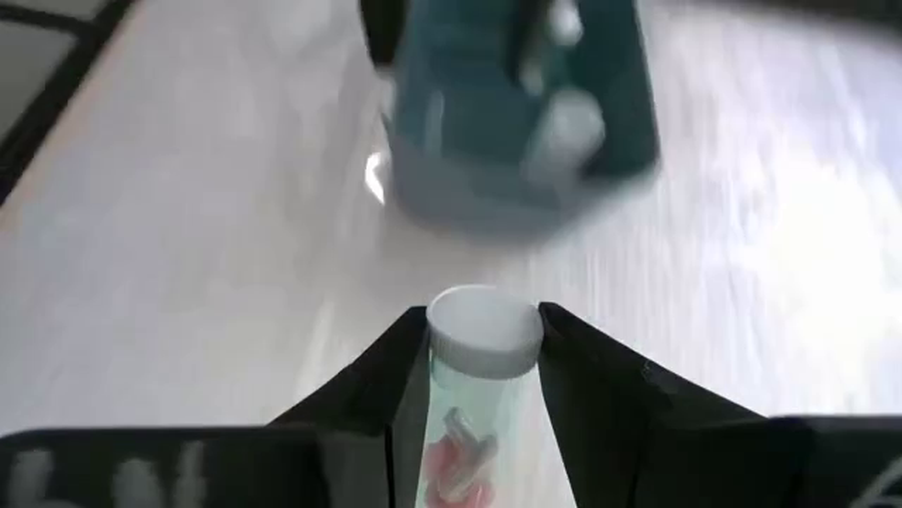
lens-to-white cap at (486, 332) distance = 9.2 cm
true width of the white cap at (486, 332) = 2.3 cm
